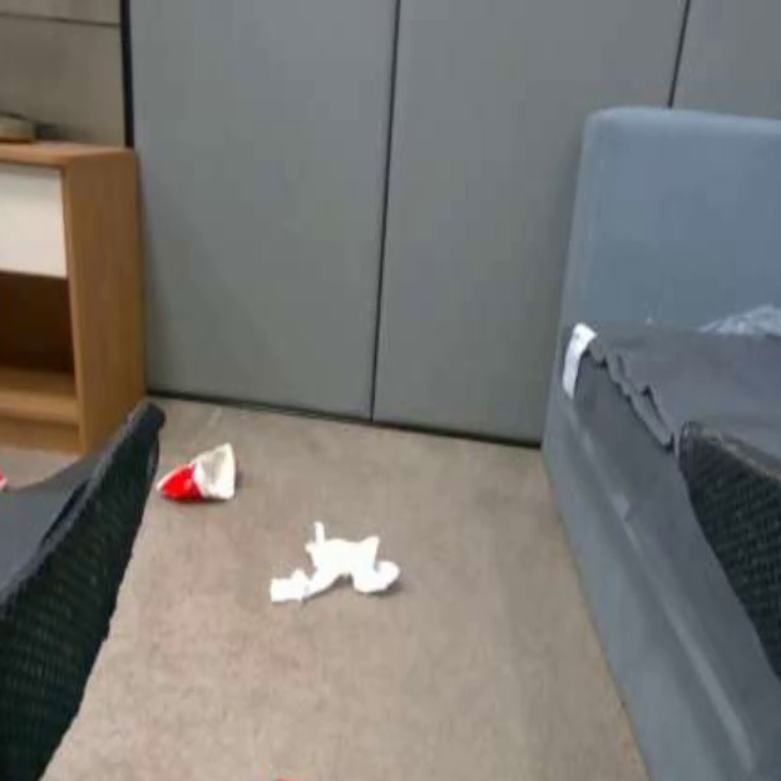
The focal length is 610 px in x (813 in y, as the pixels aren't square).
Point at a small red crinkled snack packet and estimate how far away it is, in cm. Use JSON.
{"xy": [206, 478], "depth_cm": 113.8}
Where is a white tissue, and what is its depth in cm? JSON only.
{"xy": [339, 559], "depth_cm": 99.6}
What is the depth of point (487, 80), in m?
1.279
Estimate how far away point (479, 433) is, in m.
1.497
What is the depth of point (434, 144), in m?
1.323
